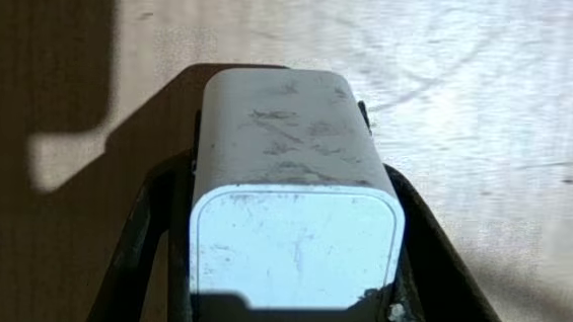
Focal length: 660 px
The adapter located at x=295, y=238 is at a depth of 9 cm.
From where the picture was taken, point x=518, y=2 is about 14 cm away.
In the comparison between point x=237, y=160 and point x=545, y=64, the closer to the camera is point x=237, y=160.
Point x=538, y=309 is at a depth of 15 cm.
